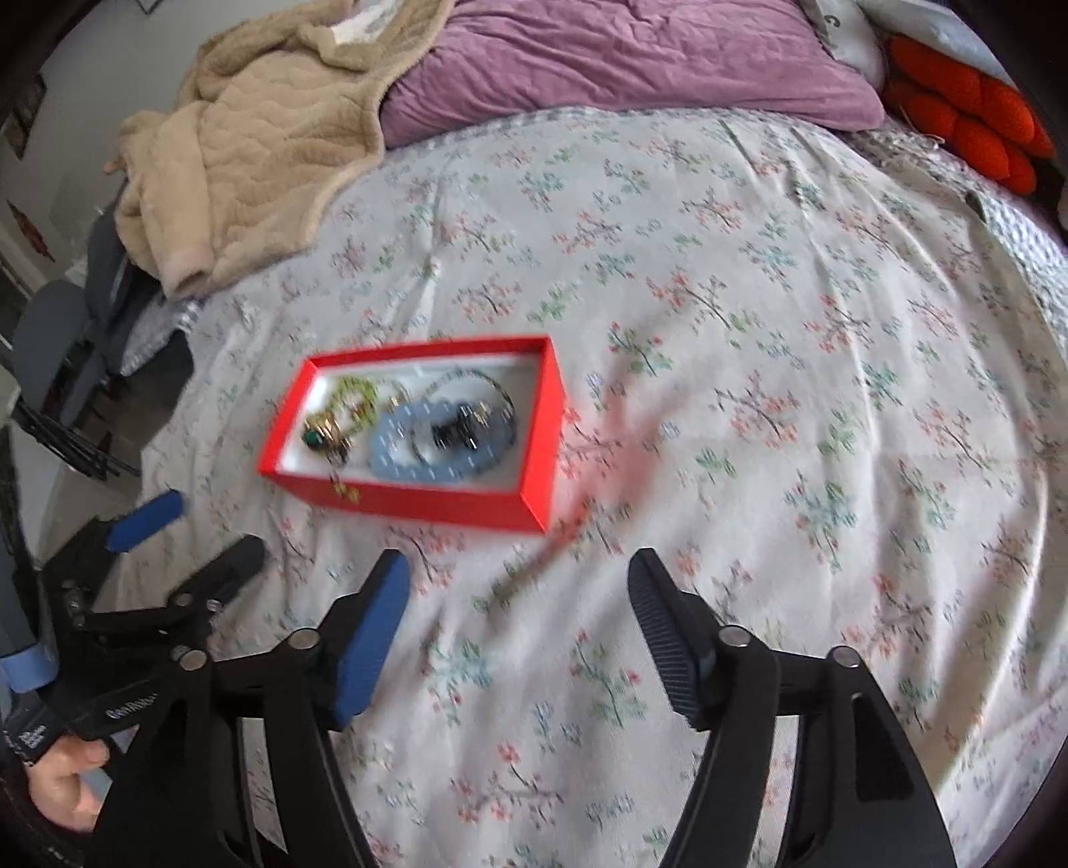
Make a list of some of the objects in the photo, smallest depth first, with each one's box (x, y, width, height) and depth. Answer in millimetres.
red box: [258, 336, 307, 197]; 187 mm
black hair clip: [431, 403, 58, 48]; 210 mm
light blue beaded bracelet: [370, 399, 146, 85]; 215 mm

